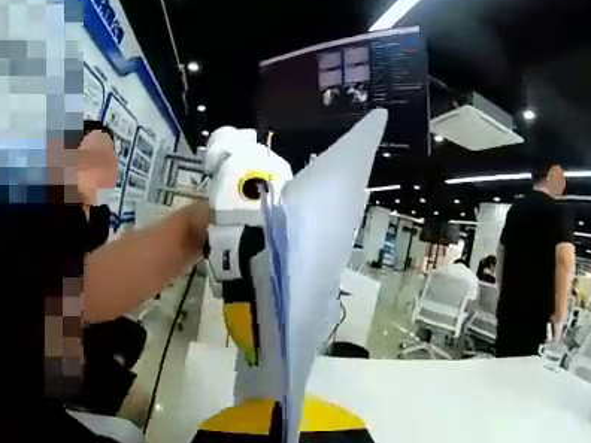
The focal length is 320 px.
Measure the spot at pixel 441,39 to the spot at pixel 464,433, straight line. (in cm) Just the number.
286.1
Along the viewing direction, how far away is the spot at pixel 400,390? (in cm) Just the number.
53.1
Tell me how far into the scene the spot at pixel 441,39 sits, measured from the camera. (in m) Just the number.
2.206
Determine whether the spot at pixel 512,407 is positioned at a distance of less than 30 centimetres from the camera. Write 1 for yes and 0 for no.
0
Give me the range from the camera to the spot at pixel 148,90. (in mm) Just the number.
3261
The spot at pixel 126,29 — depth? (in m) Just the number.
2.165
